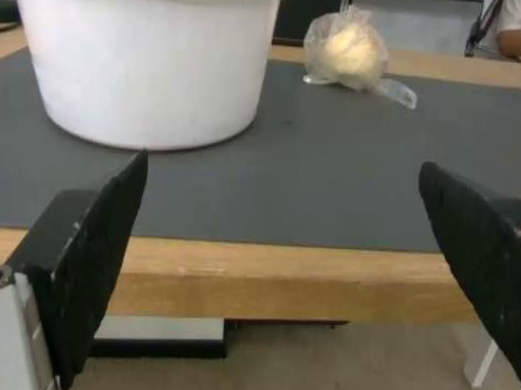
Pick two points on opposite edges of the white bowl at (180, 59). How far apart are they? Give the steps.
Real size ≈ 18.5 cm
Endpoints: (29, 48), (266, 66)
Size in the image = √((266 - 29)² + (66 - 48)²) = 238 px
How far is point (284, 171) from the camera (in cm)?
28.2
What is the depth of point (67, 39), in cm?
23.6
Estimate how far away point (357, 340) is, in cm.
119.5
